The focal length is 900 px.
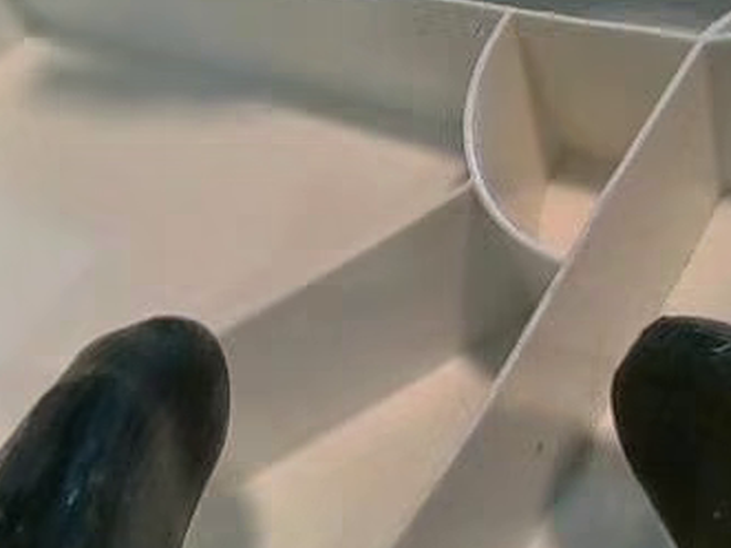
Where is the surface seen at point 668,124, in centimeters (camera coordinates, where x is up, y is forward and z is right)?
(2.0, 11.9, 4.0)

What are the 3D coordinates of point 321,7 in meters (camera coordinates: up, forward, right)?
(0.048, 0.161, -0.008)

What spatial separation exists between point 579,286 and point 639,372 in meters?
0.016

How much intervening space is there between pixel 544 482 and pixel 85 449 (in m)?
0.065

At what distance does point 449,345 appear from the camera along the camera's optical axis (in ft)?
0.447

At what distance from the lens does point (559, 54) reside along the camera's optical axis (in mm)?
135

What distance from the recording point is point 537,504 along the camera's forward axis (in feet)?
0.370

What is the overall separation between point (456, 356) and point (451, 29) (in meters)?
0.052

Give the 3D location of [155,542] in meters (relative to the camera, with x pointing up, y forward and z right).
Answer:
(-0.023, 0.078, -0.018)

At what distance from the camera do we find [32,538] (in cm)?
6.0

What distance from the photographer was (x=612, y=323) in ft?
0.379

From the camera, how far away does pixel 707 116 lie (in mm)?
125

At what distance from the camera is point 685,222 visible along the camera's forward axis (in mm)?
127

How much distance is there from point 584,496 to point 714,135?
54 mm

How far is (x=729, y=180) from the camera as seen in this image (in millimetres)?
131

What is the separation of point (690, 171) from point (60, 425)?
9.2 cm

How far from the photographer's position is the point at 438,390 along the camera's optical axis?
13.7 centimetres
